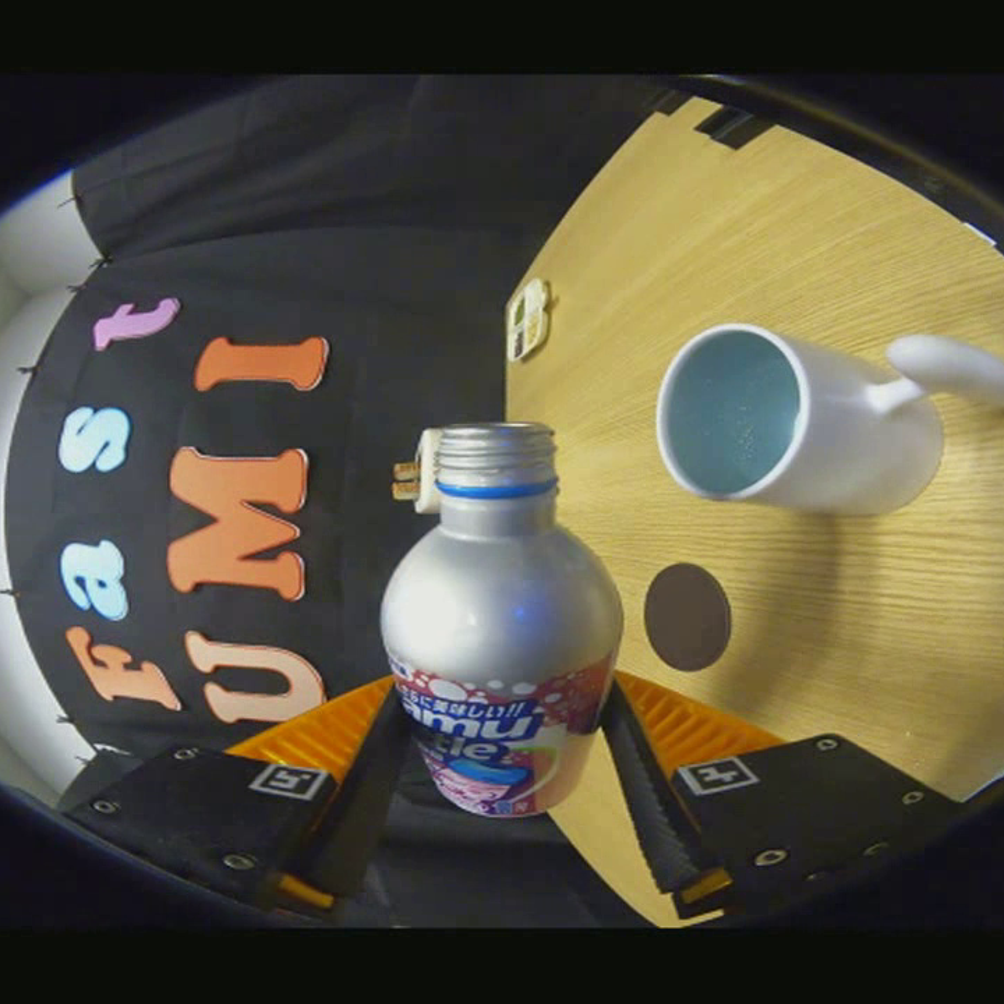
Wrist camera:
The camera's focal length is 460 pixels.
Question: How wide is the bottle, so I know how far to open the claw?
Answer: ~60 millimetres

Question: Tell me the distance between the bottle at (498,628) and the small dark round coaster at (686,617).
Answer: ~178 millimetres

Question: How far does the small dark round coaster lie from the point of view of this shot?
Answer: ~232 millimetres

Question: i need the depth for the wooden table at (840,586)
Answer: ~136 millimetres

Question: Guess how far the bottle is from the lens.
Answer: ~95 millimetres

